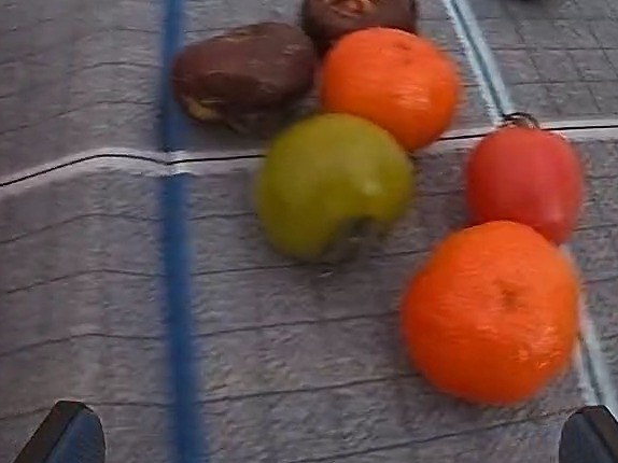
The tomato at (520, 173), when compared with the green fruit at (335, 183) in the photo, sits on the right.
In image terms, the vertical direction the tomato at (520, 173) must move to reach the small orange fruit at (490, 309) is down.
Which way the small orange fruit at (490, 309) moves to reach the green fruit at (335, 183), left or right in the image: left.
